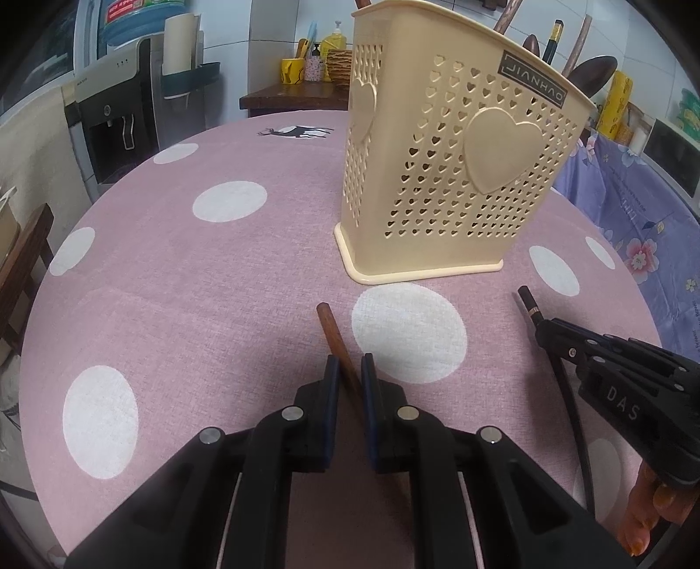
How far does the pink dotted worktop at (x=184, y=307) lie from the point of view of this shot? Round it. ~14cm
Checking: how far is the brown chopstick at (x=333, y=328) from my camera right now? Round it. ~14cm
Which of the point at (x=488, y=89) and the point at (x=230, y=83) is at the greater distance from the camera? The point at (x=230, y=83)
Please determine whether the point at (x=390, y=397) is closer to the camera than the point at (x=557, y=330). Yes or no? Yes
